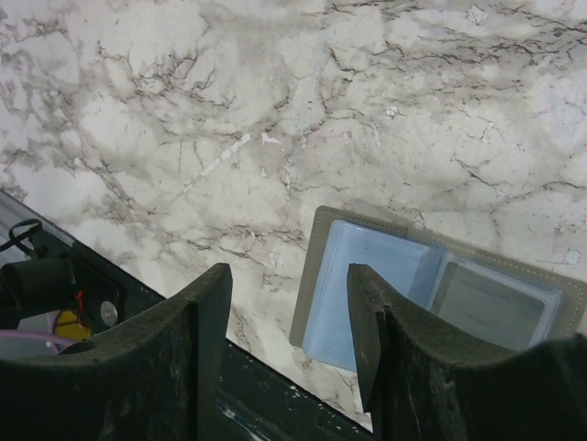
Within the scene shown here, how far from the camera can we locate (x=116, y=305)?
1.412 feet

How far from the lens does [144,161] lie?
15.33 inches

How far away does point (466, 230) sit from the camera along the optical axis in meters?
0.230

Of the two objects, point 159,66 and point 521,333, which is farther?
point 159,66

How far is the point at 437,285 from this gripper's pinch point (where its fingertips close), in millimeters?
119

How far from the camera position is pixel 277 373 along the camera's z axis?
322 mm

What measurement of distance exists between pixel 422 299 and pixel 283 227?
117mm

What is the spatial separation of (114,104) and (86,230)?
0.486 feet

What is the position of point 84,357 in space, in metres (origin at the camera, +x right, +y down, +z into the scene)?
(-0.034, 0.022, 0.065)

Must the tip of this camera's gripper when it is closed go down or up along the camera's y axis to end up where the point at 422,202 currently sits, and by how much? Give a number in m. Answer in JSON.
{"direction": "up", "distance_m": 0.030}

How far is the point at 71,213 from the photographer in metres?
0.476

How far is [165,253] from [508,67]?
31.8 cm

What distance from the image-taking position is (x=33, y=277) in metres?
0.429

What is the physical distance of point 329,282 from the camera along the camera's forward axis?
9.83 inches

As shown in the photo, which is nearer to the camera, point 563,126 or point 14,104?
point 563,126

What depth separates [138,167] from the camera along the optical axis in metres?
0.395

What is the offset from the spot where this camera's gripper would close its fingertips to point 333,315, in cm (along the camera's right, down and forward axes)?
(2.7, 4.1, 10.2)

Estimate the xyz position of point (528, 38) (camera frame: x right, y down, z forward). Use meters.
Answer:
(0.124, -0.096, 0.203)

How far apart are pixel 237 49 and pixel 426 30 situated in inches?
5.85

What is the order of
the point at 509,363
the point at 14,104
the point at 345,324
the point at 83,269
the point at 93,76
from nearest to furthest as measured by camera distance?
1. the point at 509,363
2. the point at 345,324
3. the point at 93,76
4. the point at 83,269
5. the point at 14,104

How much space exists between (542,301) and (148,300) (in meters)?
0.349

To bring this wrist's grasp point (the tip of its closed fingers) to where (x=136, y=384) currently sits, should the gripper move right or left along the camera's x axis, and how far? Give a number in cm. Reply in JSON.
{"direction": "left", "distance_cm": 2.4}

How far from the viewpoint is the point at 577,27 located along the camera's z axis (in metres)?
0.191

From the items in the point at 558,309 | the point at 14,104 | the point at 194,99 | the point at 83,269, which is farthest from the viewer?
the point at 14,104

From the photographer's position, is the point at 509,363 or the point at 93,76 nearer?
the point at 509,363

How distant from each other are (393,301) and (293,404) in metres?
0.250

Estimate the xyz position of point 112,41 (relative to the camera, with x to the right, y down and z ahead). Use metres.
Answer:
(-0.180, -0.178, 0.400)
